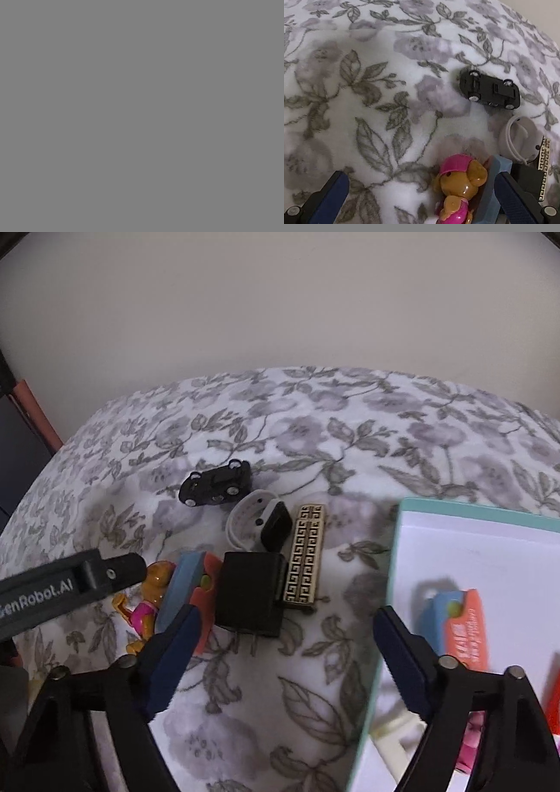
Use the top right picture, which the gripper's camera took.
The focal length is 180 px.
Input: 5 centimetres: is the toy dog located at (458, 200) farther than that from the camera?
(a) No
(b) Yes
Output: b
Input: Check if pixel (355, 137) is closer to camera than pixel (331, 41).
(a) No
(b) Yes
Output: b
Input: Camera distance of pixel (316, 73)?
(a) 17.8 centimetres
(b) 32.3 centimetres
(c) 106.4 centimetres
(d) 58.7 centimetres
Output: a
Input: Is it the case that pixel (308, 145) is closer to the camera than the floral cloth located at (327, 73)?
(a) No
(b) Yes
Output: b
